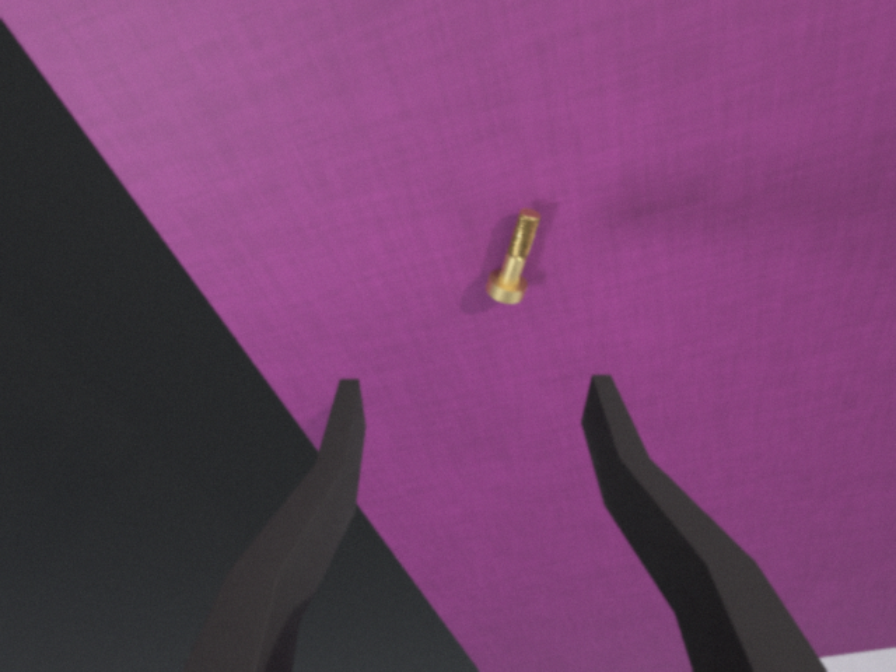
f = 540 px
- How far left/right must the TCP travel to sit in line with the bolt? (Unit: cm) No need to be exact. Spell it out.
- two centimetres right
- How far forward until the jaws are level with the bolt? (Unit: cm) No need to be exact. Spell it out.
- ten centimetres
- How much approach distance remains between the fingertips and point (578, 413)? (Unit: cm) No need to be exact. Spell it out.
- twelve centimetres
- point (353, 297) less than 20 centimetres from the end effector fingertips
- yep
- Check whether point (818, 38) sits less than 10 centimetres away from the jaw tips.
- nope
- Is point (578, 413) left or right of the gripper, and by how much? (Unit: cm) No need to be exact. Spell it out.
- eight centimetres right
